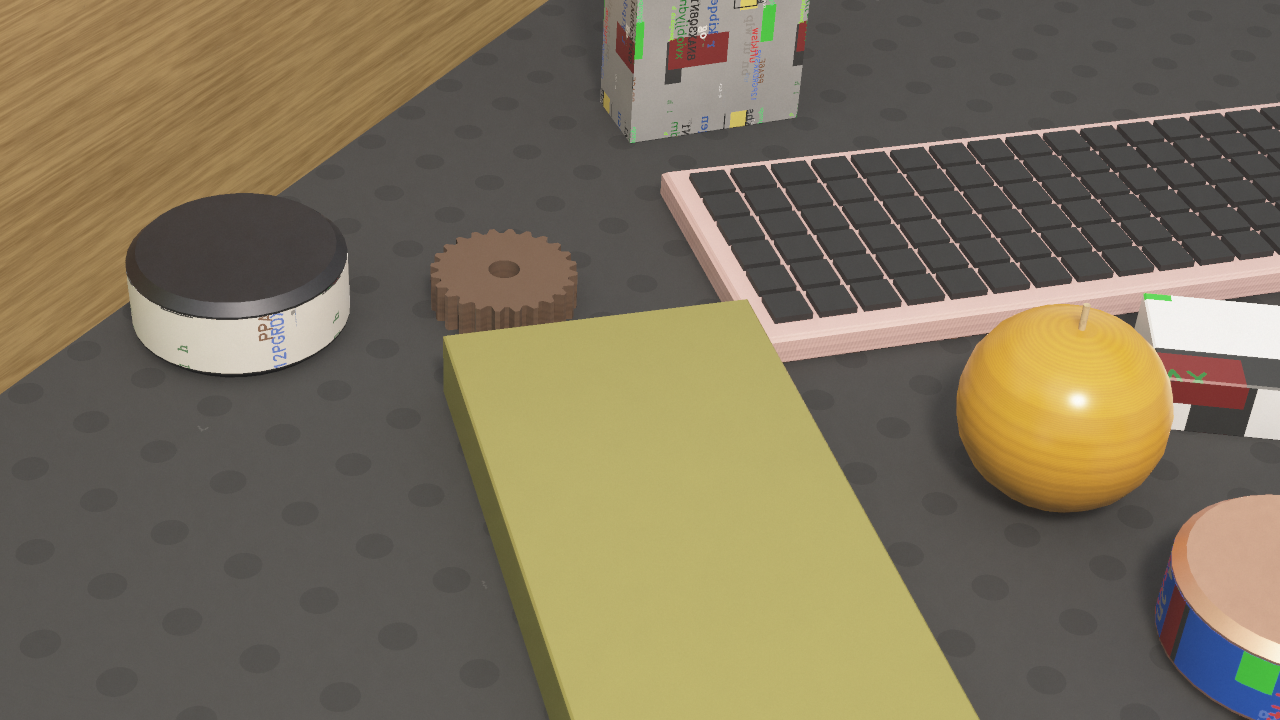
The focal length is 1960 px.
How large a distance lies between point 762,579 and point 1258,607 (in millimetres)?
158

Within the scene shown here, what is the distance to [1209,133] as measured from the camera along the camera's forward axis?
909 millimetres

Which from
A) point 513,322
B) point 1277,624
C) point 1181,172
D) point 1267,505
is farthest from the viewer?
point 1181,172

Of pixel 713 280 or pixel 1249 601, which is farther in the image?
pixel 713 280

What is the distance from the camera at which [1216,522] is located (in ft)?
2.164

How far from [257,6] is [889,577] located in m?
0.711

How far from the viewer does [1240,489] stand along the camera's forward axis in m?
0.729

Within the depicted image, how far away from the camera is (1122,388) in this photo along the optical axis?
0.671m

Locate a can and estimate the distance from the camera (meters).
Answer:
[238, 284], 0.742 meters

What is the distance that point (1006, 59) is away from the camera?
39.12 inches

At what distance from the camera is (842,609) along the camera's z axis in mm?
627

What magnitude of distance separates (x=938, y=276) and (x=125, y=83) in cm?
53.8

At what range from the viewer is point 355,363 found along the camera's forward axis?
0.764m

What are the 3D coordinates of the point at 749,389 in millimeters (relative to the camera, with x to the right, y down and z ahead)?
(40, 11, 717)

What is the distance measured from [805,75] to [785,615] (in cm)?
41.2

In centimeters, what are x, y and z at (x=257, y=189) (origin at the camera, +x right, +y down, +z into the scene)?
(-24.8, -11.1, 127.3)

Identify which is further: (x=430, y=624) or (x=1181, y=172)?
(x=1181, y=172)

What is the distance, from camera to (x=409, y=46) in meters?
1.381
